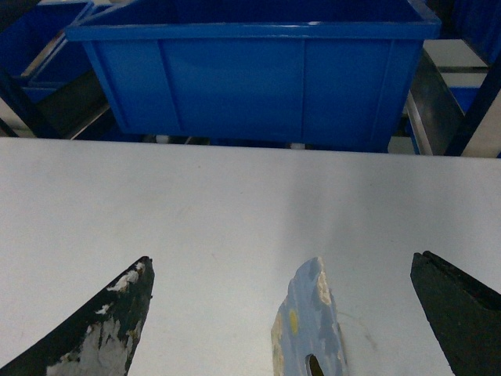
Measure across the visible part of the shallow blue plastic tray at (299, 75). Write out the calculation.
Real size ~ 42.0 cm
Opposite edges: (98, 75), (412, 75)
Size in pixels = 412 - 98 = 314 px
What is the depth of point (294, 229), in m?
0.32
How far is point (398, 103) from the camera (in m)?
0.39
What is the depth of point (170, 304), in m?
0.29
